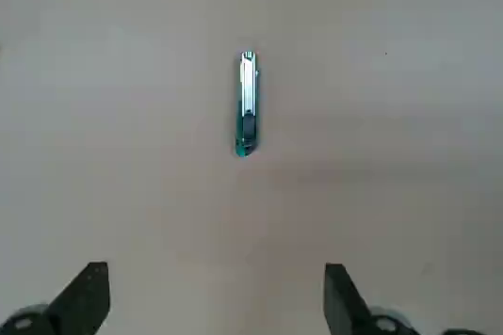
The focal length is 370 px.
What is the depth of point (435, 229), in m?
0.650
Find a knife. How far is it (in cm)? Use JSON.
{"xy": [248, 104], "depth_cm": 59.7}
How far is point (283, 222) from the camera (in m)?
0.644
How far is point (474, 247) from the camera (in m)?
0.657
